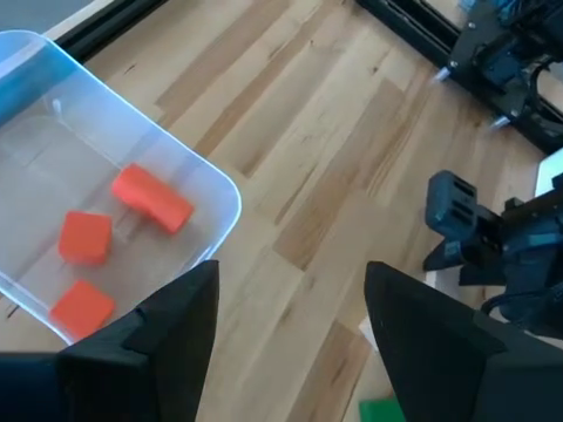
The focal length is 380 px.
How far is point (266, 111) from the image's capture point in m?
0.40

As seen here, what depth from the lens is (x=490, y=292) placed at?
422 millimetres

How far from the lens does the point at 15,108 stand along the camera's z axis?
0.29 metres

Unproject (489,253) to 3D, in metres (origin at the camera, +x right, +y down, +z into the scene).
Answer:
(0.170, 0.035, 0.318)

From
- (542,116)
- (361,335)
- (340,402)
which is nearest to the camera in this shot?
(340,402)

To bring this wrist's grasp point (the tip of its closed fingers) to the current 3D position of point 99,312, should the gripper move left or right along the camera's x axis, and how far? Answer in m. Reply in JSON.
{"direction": "left", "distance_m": 0.125}

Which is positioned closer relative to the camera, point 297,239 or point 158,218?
point 158,218

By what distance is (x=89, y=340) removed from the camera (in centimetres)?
6.1

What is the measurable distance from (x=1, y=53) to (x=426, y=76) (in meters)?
0.48

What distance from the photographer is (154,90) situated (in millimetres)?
357

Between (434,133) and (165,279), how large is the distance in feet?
1.23

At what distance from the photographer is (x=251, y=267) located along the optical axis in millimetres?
329

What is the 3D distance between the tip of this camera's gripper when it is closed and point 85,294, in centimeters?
19.4

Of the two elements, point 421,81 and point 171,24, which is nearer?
point 171,24

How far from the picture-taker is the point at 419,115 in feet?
1.61

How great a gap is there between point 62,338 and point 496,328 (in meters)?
0.28

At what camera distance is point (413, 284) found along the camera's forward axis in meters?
0.09

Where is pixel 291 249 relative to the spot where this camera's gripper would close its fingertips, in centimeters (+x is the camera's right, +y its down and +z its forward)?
(0.4, 1.5, 24.1)

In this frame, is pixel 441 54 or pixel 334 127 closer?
pixel 334 127

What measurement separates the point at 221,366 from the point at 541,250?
260mm

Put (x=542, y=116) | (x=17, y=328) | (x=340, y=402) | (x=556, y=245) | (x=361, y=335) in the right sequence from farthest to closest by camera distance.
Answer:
(x=542, y=116)
(x=361, y=335)
(x=340, y=402)
(x=556, y=245)
(x=17, y=328)

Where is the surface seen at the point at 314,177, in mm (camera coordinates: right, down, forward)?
(34, -34, 391)

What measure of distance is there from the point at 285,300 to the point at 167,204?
13.0cm

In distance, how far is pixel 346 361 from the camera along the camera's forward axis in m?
0.33

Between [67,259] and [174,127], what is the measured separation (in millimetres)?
151

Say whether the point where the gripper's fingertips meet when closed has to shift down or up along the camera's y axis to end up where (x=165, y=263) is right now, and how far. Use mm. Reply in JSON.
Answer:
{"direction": "down", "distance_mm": 22}

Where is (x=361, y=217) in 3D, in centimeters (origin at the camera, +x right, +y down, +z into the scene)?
(8.2, 0.7, 39.5)
